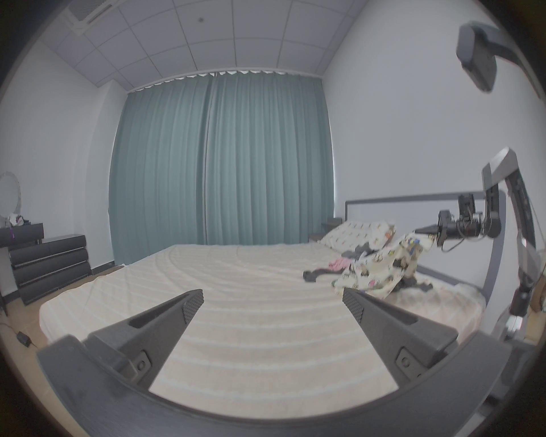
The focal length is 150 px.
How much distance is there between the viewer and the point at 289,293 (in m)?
0.619

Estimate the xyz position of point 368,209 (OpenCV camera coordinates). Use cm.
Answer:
(88.3, -8.3, 119.7)

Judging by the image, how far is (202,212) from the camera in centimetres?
170.5

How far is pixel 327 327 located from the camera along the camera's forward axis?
1.273 ft

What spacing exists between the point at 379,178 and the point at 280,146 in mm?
1239

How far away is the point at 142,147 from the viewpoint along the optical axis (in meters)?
1.540

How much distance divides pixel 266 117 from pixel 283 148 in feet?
1.695

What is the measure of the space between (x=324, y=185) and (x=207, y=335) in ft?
6.503

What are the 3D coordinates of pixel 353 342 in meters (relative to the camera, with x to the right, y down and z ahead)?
(0.234, 0.354, 0.309)

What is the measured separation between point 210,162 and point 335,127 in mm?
1708

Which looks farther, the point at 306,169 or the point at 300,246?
the point at 306,169

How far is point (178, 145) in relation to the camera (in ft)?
5.305

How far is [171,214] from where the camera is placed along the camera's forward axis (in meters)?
1.659

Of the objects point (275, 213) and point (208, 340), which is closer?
point (208, 340)

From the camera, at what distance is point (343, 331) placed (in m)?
0.363

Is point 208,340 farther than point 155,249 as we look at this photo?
No

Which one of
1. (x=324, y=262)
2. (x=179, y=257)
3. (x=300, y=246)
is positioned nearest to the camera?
(x=324, y=262)

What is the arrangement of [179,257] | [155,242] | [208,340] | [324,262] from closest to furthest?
[208,340] < [324,262] < [179,257] < [155,242]

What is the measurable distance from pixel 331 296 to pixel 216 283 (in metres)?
0.561

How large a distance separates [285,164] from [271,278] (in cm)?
147.8

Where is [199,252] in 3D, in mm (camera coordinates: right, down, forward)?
(-658, 307, 1241)

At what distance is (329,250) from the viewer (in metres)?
1.220

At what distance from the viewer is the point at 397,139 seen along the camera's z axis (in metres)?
0.808
